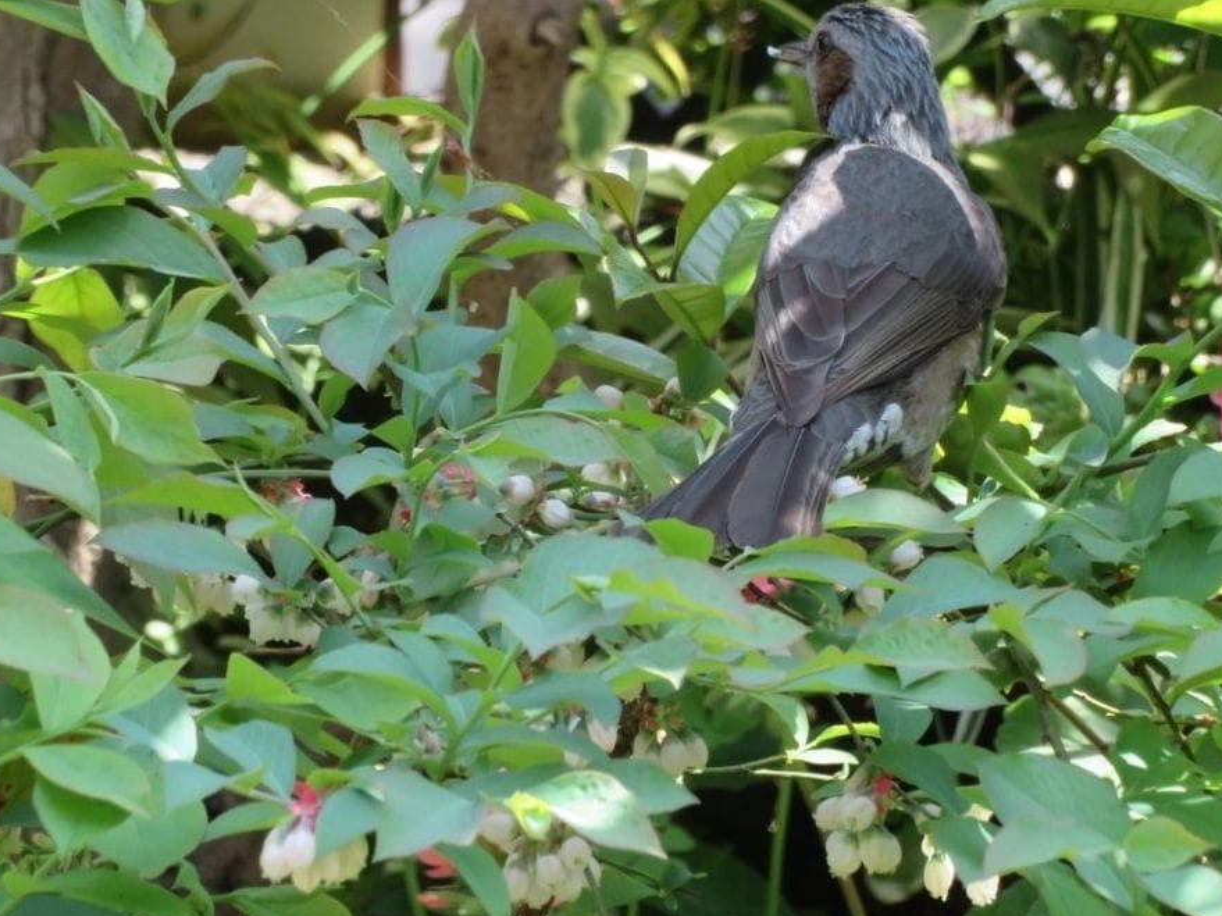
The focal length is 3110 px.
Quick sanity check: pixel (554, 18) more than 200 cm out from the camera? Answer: No.
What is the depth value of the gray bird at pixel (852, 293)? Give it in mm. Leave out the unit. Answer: 1158
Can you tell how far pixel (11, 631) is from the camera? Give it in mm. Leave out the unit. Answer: 677
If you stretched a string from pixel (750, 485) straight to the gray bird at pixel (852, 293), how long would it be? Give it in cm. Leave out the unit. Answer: 18
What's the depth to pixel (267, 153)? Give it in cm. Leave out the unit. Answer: 156
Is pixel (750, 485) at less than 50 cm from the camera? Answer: No.
